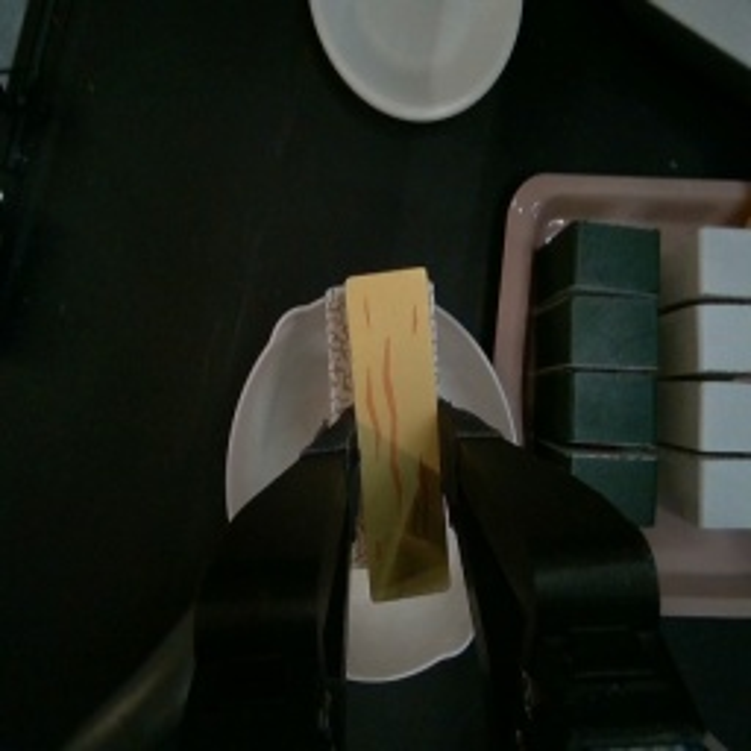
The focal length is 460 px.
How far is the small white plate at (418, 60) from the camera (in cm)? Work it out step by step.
Physical size: about 7.8 cm
Edge pixels: (332, 60), (506, 60)
Apparent size = 506 - 332 = 174 px
Depth = focal length * physical size / apparent size = 460 * 7.8 / 174 = 20.6 cm
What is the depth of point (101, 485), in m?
0.20
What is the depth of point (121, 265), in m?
0.20
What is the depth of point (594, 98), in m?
0.22
